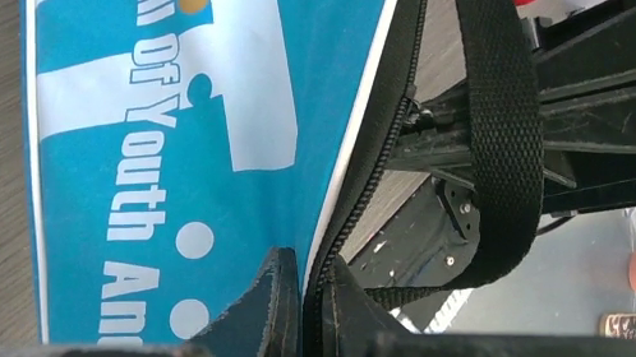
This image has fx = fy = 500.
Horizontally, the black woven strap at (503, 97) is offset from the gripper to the right.
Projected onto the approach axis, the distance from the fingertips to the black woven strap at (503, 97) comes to 1.1 cm.
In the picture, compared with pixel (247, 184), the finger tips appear lower.
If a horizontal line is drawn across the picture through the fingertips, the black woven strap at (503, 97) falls above it.
